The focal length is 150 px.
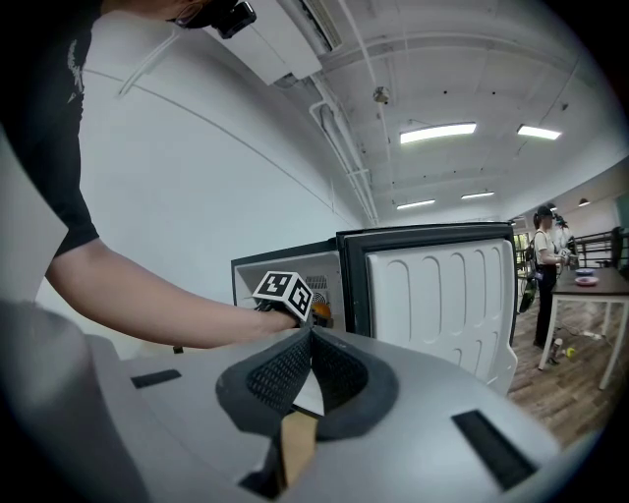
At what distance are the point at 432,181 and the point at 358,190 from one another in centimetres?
270.6

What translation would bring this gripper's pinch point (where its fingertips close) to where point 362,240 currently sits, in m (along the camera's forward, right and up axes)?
(0.102, 0.075, 0.069)

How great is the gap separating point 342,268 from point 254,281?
0.378 m

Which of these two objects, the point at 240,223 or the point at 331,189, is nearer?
the point at 240,223

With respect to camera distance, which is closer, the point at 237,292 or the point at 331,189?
the point at 237,292

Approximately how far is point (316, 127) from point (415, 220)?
3.660 meters

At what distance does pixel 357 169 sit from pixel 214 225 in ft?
7.322

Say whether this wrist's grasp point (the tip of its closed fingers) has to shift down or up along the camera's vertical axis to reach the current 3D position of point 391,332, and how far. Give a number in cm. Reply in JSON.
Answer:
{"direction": "down", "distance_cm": 6.8}

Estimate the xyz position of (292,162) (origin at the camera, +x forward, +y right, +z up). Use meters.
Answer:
(1.381, -0.230, 0.911)

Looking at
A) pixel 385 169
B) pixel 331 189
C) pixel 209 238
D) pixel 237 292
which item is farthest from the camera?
pixel 385 169

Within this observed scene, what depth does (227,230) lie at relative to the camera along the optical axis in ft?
2.422

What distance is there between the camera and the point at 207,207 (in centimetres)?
64.1

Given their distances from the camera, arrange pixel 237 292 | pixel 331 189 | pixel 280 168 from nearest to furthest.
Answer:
pixel 237 292
pixel 280 168
pixel 331 189

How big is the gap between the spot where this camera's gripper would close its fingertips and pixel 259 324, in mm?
137

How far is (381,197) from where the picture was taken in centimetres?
403.0

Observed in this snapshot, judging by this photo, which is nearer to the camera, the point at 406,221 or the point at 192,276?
the point at 192,276

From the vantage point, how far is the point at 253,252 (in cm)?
88.6

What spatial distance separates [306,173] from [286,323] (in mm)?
1741

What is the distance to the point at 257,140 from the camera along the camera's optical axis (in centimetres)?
95.8

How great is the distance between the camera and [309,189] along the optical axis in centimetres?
164.5

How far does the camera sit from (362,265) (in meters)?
0.204

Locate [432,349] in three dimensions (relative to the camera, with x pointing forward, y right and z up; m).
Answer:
(0.179, 0.195, -0.161)

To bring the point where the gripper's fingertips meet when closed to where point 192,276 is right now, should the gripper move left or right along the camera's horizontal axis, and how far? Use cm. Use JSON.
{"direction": "left", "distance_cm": 53.8}

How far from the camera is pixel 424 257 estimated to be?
200 millimetres

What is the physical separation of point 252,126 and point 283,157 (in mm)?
411

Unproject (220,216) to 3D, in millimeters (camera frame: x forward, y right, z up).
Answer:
(705, -502, 186)

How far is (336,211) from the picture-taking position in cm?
241.7
